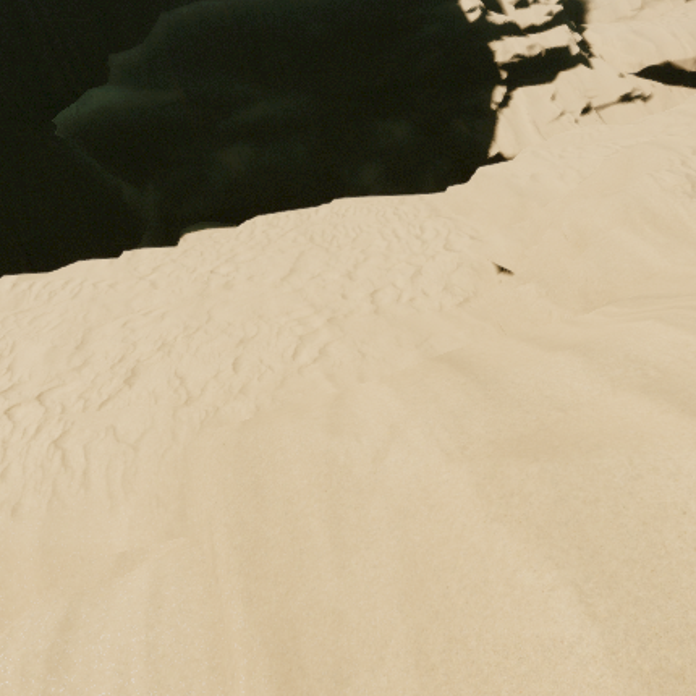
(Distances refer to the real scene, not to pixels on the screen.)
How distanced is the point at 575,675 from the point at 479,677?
1.35 feet

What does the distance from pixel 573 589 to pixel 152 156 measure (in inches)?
740

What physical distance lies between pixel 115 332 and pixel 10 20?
16.2 metres

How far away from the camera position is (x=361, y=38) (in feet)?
64.5

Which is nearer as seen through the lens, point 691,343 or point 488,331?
point 691,343

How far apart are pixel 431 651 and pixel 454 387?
5.41 feet

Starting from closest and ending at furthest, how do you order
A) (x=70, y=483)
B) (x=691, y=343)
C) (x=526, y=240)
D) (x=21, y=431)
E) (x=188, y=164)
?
(x=691, y=343) → (x=70, y=483) → (x=21, y=431) → (x=526, y=240) → (x=188, y=164)

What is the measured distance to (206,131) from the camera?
59.7ft

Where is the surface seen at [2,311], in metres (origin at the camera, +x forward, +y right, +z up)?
(10.58, -6.30, 0.56)

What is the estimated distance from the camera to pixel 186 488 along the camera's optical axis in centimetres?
598

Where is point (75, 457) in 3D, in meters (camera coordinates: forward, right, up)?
(6.50, -3.21, -1.36)

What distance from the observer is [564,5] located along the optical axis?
21894mm

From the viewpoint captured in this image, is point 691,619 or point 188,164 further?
point 188,164

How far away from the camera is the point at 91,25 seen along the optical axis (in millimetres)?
20117

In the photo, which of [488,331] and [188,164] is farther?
[188,164]

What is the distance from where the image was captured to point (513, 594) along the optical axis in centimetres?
193

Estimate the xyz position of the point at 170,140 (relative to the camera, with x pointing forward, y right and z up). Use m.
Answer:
(17.97, -5.39, 6.36)

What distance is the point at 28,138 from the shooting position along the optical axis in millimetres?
21670

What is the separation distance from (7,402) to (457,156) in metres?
15.8

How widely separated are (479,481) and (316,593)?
101 cm

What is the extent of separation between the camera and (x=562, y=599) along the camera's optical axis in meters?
1.79

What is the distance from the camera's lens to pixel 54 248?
69.7ft

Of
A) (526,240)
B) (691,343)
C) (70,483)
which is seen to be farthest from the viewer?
(526,240)
